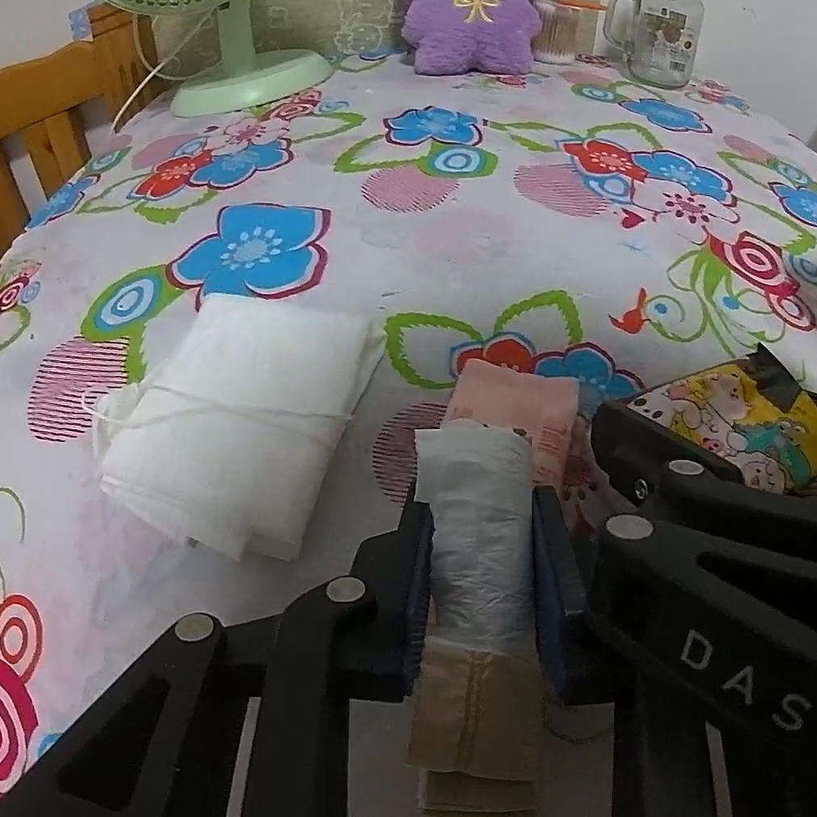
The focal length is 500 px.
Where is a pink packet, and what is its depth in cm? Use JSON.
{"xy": [537, 407], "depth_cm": 15.3}
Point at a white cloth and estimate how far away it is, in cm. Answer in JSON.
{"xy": [218, 451], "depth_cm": 12.1}
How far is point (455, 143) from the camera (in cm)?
30.1
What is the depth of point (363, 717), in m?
0.097
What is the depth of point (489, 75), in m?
0.429
